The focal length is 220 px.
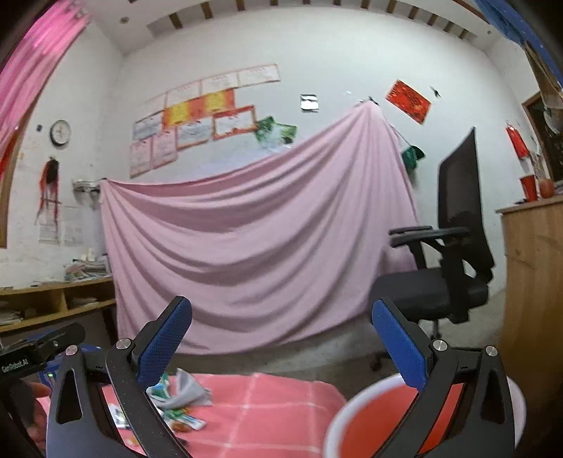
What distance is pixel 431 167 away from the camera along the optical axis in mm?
1099

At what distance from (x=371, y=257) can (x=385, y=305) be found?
1.023m

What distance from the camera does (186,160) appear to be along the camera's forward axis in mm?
1174

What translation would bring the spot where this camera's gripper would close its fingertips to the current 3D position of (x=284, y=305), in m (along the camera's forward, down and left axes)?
(0.895, 0.307, -0.025)

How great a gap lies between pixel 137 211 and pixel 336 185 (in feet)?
3.780

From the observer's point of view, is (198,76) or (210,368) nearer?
(210,368)

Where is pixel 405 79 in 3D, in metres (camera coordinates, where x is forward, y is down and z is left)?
(1.153, -1.237, -0.997)

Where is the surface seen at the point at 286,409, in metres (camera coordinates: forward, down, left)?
(0.243, 0.257, -0.011)

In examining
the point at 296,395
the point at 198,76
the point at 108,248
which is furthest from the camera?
the point at 198,76

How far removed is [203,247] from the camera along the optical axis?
1.070m

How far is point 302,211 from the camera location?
1065 mm

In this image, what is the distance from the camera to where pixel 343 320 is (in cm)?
101.1

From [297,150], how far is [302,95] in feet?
1.457

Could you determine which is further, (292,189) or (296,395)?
(292,189)

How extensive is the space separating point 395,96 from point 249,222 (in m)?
1.358

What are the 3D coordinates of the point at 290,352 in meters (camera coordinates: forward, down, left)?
(1.073, 0.643, -0.058)

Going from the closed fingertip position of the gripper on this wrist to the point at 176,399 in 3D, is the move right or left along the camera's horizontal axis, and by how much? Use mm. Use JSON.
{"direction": "left", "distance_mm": 167}

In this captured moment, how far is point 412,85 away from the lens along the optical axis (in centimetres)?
114.7

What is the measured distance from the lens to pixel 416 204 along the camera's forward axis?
1089mm

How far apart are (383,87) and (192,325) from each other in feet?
6.443

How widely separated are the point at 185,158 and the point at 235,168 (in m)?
0.367

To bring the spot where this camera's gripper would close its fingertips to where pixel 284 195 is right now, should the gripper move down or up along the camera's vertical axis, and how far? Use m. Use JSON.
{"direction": "up", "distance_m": 0.239}

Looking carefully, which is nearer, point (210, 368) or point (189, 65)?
point (210, 368)

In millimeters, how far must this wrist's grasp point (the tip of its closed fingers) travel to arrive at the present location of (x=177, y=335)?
66

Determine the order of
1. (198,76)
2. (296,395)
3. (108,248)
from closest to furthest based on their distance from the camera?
1. (296,395)
2. (108,248)
3. (198,76)

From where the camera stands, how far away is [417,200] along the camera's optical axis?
1.090 meters

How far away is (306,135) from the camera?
1.150 m
